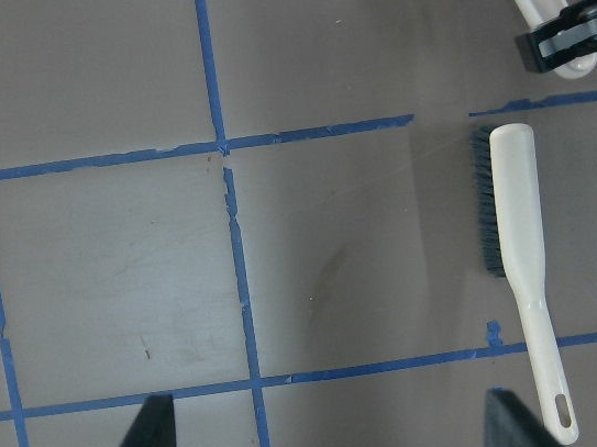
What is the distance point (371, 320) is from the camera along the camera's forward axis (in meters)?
0.507

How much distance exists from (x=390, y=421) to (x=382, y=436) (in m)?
0.018

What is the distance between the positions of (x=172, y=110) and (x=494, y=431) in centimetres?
41.5

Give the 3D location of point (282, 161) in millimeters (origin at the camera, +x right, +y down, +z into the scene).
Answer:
(-16, -59, 489)

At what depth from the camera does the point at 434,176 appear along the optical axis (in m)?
0.495

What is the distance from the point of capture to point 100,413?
1.661 ft

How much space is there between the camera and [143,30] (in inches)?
18.58

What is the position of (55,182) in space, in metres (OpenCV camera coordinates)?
(-0.232, -0.039, 0.482)

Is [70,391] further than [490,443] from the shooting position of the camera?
Yes

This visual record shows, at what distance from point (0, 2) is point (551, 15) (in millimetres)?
477

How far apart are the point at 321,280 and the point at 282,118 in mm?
162

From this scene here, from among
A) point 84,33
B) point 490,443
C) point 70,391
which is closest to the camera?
point 490,443

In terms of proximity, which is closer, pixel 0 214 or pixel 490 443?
pixel 490 443

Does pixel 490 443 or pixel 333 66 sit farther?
pixel 333 66

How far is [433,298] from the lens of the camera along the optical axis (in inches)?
19.96

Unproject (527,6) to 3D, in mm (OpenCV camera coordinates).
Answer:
(179, -170, 402)

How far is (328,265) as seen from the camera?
0.500 m

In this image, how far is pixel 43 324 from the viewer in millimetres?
495

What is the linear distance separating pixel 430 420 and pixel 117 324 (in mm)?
328

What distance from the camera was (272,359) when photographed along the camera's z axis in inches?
19.97

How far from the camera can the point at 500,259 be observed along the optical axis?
19.81 inches

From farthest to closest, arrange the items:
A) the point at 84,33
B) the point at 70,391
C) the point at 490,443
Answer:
the point at 70,391
the point at 84,33
the point at 490,443

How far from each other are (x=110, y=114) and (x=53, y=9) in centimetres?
10.9
